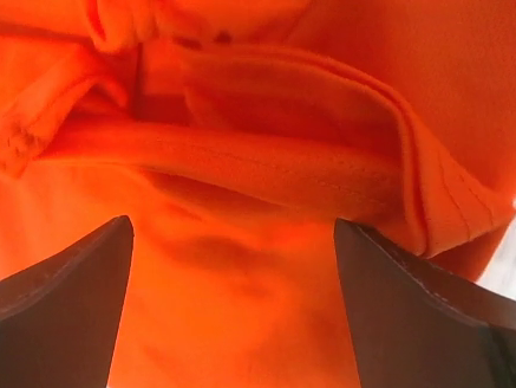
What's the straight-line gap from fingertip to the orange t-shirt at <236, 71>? I'd put it at 4.8 cm.
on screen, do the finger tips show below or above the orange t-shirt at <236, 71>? The finger tips appear below the orange t-shirt at <236, 71> in the picture.
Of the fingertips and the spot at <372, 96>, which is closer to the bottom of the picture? The fingertips are nearer the bottom of the picture than the spot at <372, 96>.
